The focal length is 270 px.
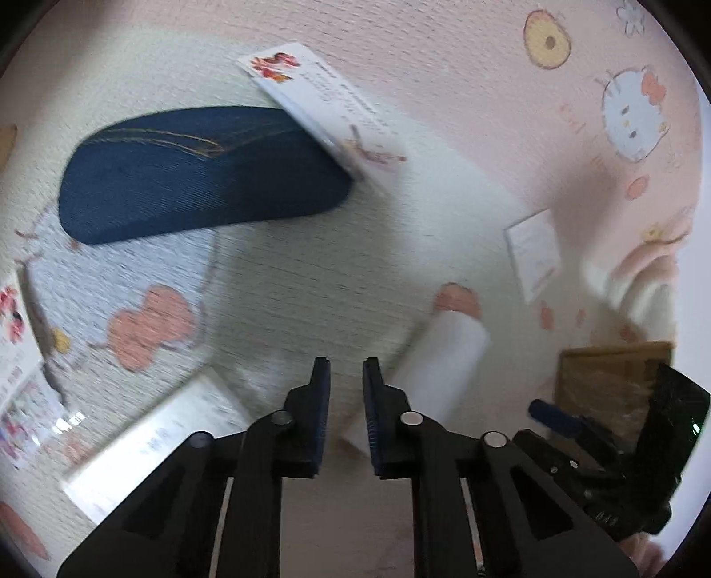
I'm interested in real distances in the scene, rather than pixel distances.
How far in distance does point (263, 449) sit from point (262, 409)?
8.5 centimetres

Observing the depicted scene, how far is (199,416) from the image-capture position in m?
0.119

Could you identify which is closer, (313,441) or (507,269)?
(313,441)

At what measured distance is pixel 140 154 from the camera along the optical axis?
0.099 metres

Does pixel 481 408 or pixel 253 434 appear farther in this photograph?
pixel 481 408

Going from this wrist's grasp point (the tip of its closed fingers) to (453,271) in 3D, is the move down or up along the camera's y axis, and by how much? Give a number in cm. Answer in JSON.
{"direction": "up", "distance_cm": 5.4}

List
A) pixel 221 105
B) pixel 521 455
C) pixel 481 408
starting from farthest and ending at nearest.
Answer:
pixel 481 408, pixel 221 105, pixel 521 455

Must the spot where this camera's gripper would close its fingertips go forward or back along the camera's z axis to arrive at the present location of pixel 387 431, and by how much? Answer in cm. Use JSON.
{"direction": "back", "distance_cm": 5.5}

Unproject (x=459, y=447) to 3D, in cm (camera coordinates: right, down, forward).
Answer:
(3.2, 4.5, 6.8)

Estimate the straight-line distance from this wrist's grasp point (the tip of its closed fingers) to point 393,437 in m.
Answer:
0.059

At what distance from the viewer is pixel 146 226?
0.108m

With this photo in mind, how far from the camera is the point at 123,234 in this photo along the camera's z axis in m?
0.102

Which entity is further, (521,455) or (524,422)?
(524,422)

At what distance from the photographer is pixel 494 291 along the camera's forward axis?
0.228 metres

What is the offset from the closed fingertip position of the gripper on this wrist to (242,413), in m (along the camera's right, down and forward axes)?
(-0.061, 0.030, 0.002)

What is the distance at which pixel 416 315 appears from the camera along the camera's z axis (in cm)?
18.9

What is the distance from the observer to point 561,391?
1.042ft

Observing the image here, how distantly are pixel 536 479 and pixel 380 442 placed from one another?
0.155ft

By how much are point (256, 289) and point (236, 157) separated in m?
0.075

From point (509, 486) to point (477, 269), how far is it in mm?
196

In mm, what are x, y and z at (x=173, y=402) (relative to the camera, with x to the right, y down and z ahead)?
(-96, 56, 114)

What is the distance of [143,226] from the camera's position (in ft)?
0.352

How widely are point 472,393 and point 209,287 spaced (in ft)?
0.695

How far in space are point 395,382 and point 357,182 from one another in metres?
0.129

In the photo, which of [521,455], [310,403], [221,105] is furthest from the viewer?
[221,105]

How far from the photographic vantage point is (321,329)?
6.18 inches

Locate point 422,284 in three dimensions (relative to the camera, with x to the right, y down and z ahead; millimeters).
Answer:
(49, -9, 191)
